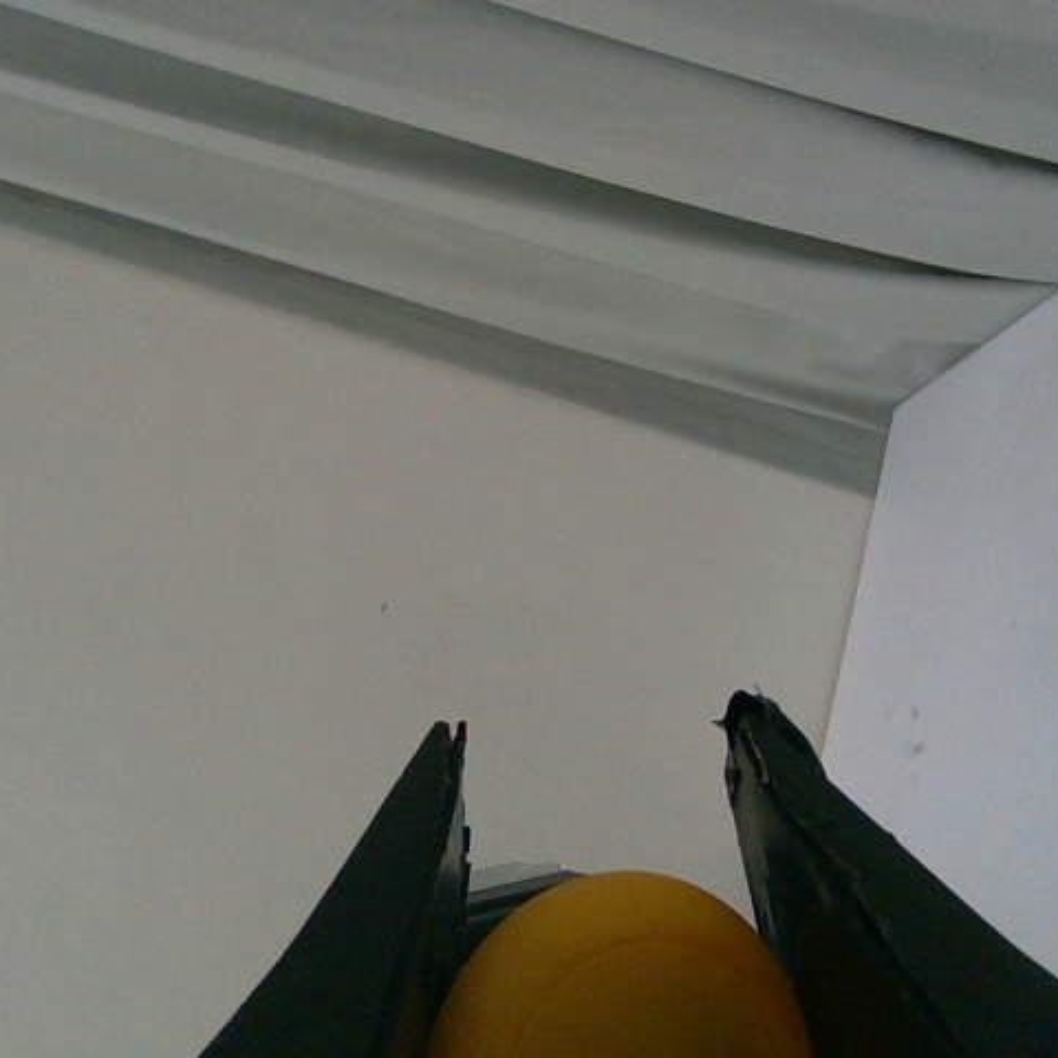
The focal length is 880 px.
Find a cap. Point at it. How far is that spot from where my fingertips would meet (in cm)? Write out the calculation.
Where the fingertips would meet: at (557, 737), depth ≈ 10.0 cm
Cap: at (620, 970), depth ≈ 7.1 cm
Ahead = object depth − fingertip depth = 7.1 − 10.0 = -2.9 cm
Right of the fingertips ≈ 0.3 cm
Down from the fingertips ≈ 1.3 cm
Straight-line distance = √(ahead² + right² + down²) = √((-2.9)² + 0.3² + 1.3²) = 3.2 cm
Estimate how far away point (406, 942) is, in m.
0.066
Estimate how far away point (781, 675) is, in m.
0.799
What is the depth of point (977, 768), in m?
0.558
